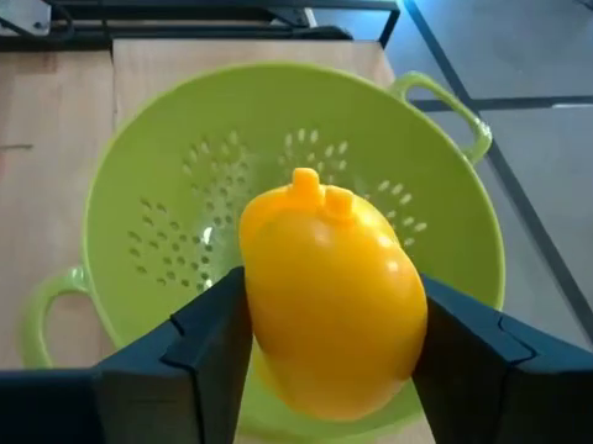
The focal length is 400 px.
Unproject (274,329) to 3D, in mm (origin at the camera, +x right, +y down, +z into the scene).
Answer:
(-5, 23, 85)

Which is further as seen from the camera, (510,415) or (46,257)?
(46,257)

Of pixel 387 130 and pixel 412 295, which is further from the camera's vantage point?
pixel 387 130

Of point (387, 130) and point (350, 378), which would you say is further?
point (387, 130)

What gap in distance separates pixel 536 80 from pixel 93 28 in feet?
7.33

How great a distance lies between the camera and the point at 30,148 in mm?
376

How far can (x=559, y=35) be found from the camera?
230.8 cm

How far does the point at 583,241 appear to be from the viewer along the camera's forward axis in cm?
160.4

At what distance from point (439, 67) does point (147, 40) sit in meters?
1.83

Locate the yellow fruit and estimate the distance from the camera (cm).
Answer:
(331, 296), 8.0 cm

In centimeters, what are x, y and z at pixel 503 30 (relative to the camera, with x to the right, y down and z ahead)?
(115.6, -107.3, 223.3)

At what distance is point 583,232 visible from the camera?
162.5 centimetres

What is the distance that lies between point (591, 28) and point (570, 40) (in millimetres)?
245

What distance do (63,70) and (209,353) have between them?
472 millimetres

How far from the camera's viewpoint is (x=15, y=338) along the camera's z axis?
298 millimetres

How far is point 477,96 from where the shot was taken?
191.8 cm

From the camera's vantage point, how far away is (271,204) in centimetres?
9.0

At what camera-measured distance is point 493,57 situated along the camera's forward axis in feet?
6.88
